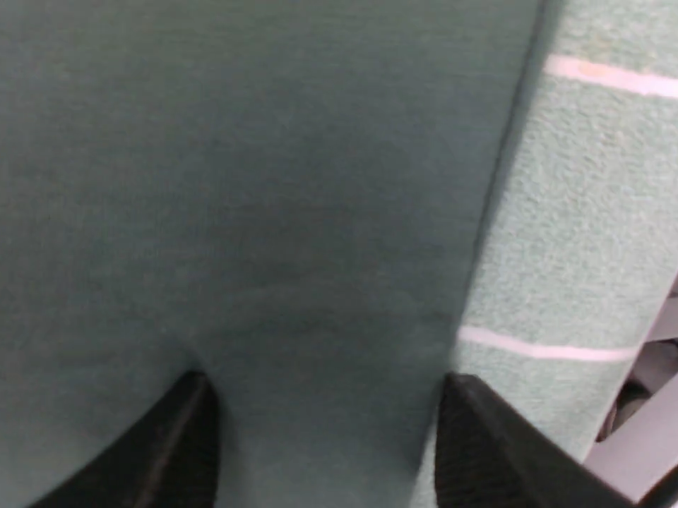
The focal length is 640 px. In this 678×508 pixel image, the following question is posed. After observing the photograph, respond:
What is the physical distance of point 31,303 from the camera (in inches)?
3.94

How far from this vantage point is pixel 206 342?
109 mm

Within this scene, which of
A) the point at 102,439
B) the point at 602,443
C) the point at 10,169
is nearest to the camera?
the point at 10,169

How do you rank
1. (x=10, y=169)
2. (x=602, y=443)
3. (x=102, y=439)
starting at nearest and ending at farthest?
(x=10, y=169) → (x=102, y=439) → (x=602, y=443)

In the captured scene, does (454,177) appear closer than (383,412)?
Yes

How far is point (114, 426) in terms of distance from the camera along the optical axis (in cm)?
11.4

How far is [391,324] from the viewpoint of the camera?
112 millimetres

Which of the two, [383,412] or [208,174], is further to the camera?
[383,412]

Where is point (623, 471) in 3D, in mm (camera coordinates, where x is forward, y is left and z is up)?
(201, -88, -68)

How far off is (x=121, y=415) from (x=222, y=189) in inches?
1.86

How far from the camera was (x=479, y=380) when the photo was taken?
113 millimetres

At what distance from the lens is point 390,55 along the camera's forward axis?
90mm

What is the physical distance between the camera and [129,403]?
112 millimetres

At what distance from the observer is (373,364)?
11.5 cm

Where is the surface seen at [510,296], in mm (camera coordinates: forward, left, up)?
(112, -30, -7)

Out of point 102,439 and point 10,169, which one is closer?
point 10,169

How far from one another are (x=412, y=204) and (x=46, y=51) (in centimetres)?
5.7

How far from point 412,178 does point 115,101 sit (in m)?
0.045

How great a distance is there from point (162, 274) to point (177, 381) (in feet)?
0.068

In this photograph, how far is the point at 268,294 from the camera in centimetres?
10.6

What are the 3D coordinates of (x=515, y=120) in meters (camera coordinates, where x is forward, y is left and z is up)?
(0.097, -0.026, 0.020)

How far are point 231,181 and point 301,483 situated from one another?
2.54 inches

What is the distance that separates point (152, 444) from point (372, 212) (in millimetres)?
48
